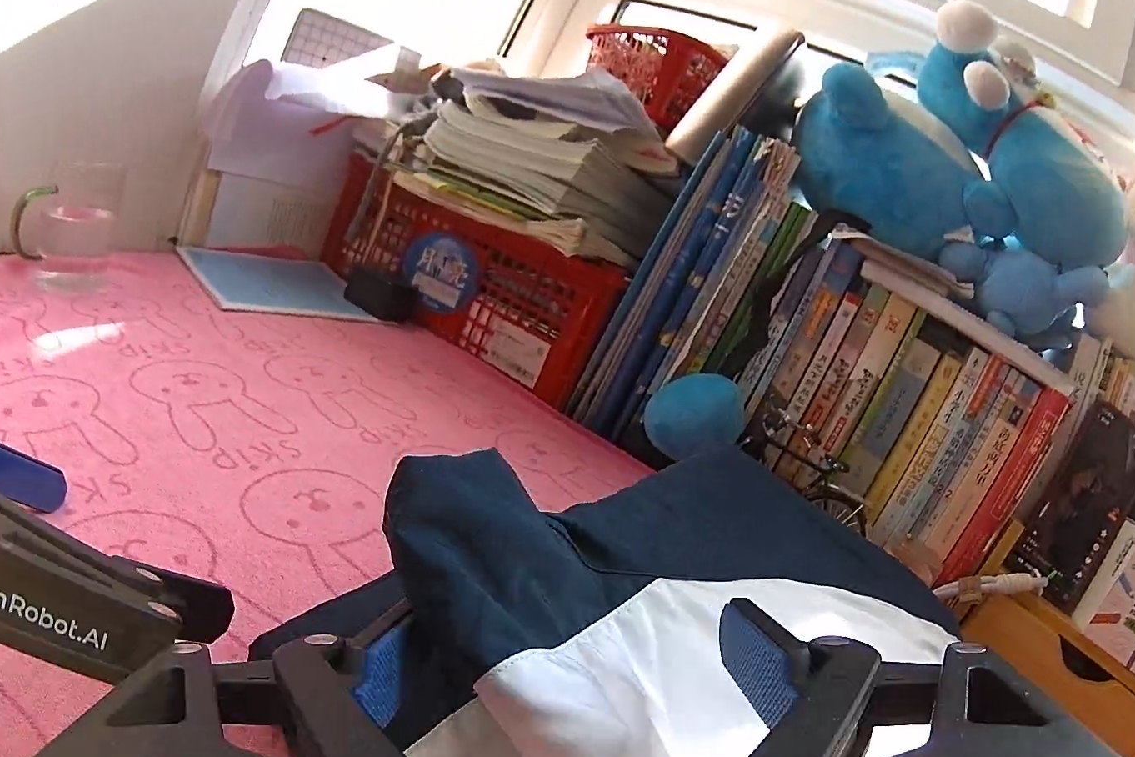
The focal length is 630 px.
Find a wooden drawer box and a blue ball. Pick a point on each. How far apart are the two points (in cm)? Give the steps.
Wooden drawer box: pixel (1002, 625), depth ~ 38.9 cm
Blue ball: pixel (697, 415), depth ~ 46.3 cm
Difference in the image plane ~ 28.7 cm
Depth difference = 46.3 - 38.9 = 7.4 cm
Total distance = sqrt(difference in the image plane**2 + depth difference**2) = sqrt(28.7**2 + 7.4**2) = 29.6 cm
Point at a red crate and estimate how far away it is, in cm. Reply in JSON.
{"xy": [534, 313], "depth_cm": 53.7}
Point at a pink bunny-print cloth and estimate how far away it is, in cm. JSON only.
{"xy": [233, 448], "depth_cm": 28.9}
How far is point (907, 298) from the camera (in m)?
0.434
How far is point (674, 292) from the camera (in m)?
0.494
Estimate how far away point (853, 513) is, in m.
0.471
